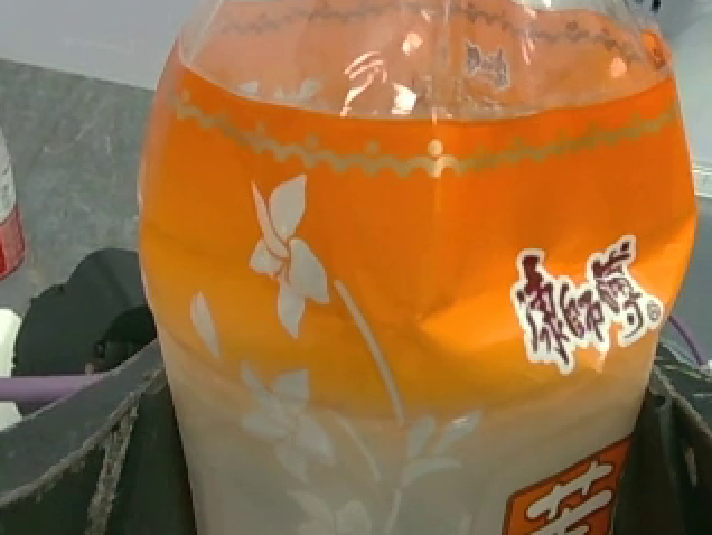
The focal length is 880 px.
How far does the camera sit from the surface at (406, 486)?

9.1 cm

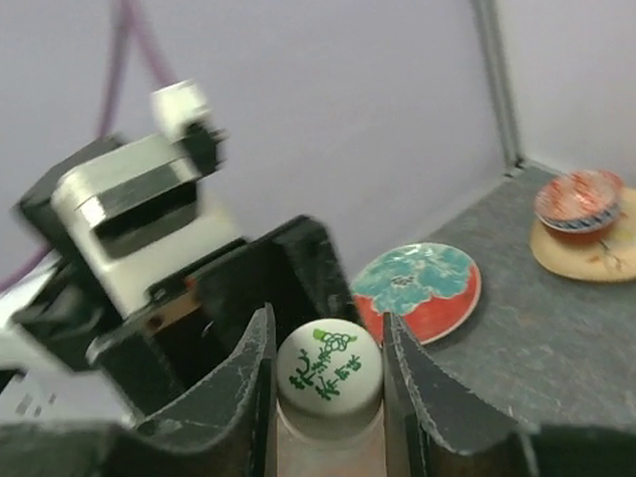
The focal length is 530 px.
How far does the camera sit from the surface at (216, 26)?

70.7 cm

